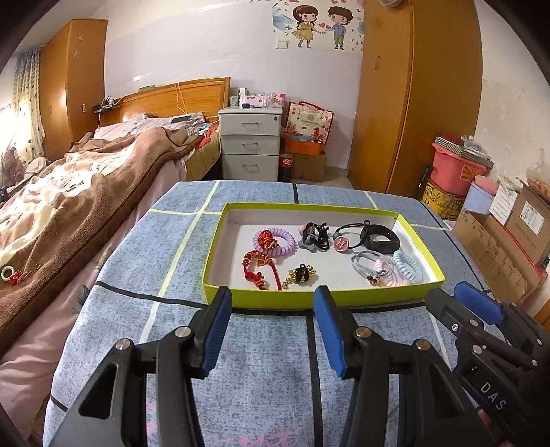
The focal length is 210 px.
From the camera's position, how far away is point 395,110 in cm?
81.3

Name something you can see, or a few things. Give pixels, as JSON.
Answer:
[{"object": "purple coil hair tie", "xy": [276, 241]}, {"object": "brown blanket", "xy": [86, 182]}, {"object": "yellow-green shallow box", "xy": [309, 298]}, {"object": "black fitness band", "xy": [379, 236]}, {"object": "pink bin", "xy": [454, 168]}]

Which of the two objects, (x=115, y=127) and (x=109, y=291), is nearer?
(x=109, y=291)

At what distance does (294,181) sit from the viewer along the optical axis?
1.619 m

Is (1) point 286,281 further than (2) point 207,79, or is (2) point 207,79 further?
(2) point 207,79

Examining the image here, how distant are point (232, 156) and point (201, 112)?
0.531 metres

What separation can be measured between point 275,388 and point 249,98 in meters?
1.655

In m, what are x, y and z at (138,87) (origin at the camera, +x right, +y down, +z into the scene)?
(-1.256, -1.403, 1.318)

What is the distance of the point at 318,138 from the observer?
57.88 inches

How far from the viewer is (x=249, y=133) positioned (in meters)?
1.195

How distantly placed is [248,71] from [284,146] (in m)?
0.717

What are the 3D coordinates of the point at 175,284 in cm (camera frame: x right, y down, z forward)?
(-10.6, 5.2, 21.0)

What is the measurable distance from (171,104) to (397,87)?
165.0cm

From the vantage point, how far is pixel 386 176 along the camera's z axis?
996mm

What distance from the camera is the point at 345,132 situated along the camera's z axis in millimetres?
1555

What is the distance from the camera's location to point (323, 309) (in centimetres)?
9.9

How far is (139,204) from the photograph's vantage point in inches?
21.32

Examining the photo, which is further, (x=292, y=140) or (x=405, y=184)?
(x=292, y=140)
